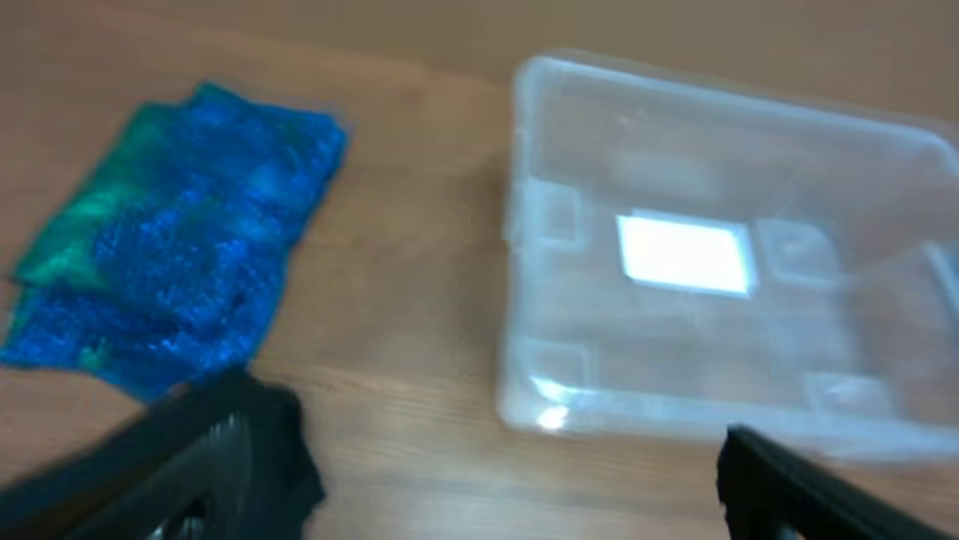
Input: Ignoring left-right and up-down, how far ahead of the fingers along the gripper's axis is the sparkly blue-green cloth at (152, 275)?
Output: about 22.5 cm
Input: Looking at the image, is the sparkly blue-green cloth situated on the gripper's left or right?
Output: left
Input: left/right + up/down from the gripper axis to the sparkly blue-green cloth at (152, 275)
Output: left 22.7 cm / down 7.6 cm
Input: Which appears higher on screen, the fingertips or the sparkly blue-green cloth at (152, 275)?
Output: the sparkly blue-green cloth at (152, 275)
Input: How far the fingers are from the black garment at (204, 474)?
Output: about 4.8 cm
